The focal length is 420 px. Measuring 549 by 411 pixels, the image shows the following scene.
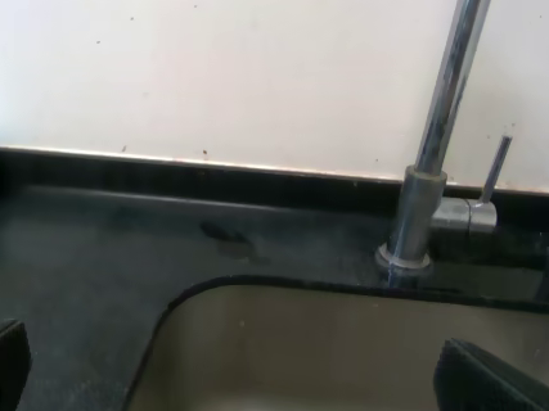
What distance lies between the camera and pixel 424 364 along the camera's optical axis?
0.42 metres

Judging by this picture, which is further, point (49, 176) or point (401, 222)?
point (49, 176)

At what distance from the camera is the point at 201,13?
435 millimetres

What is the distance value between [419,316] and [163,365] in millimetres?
234

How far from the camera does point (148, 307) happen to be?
1.123ft

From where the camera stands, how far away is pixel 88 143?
498 mm

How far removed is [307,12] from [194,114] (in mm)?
164

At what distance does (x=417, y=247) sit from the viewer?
417mm

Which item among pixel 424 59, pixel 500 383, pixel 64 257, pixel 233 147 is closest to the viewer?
pixel 500 383

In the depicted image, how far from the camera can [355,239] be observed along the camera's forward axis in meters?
0.47

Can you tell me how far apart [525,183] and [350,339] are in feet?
0.94

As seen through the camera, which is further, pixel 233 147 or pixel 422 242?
pixel 233 147

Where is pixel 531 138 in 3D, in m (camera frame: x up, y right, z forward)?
(0.075, 0.283, 0.495)

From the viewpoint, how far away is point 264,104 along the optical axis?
47.7cm

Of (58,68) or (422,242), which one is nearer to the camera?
(422,242)

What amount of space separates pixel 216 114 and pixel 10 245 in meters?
0.26

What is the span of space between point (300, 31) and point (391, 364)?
0.35 meters

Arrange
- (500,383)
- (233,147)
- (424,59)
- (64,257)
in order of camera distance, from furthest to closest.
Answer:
(233,147)
(424,59)
(64,257)
(500,383)

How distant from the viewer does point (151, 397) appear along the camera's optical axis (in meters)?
0.30

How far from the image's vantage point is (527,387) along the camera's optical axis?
0.08 metres

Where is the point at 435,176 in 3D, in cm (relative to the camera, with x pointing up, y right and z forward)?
(2.6, 14.3, 39.5)

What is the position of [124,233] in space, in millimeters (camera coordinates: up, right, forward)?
(-30, -162, 439)
